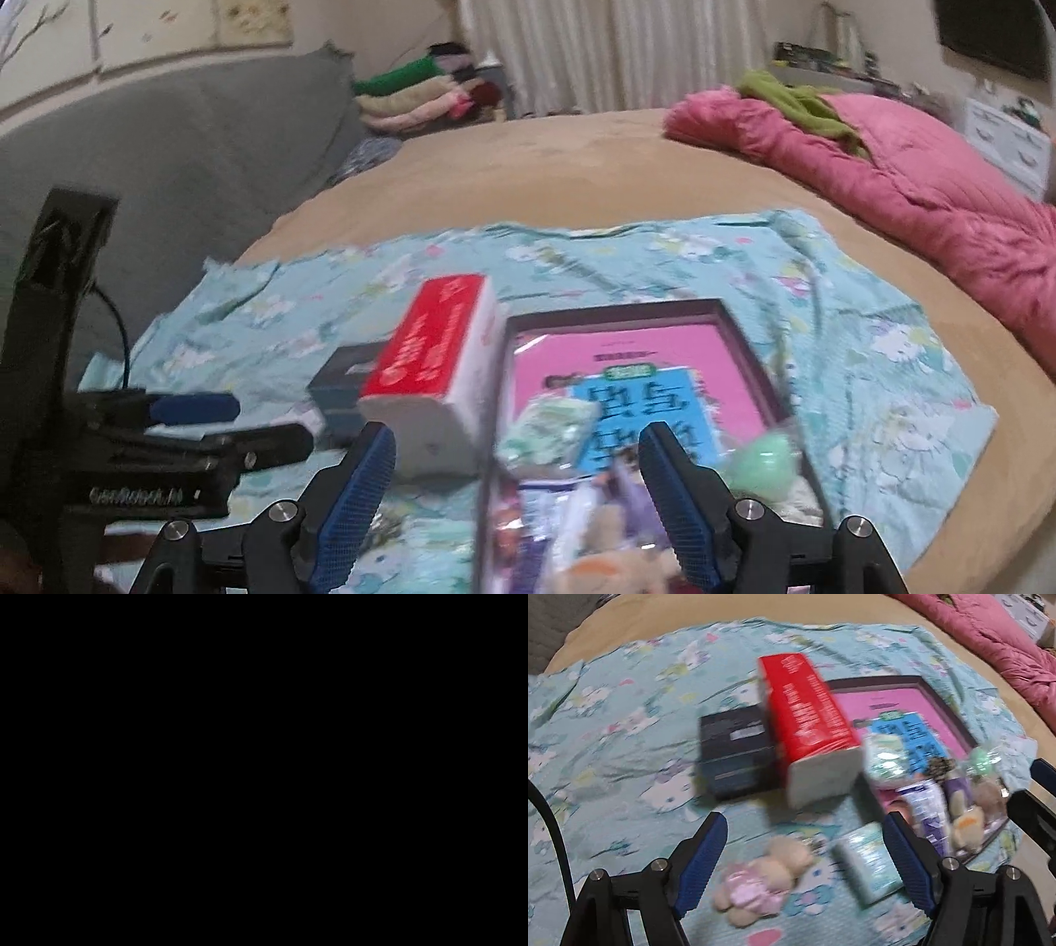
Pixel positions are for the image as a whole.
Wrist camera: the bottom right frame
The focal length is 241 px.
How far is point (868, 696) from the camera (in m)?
0.382
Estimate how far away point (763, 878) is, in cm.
18.8
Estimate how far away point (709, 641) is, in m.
0.449
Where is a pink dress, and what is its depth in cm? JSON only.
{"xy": [758, 880], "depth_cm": 18.6}
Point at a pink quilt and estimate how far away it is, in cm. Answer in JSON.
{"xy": [986, 630], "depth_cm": 60.5}
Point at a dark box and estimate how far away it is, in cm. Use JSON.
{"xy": [735, 751], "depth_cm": 22.7}
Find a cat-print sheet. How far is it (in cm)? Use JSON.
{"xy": [613, 751], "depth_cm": 26.6}
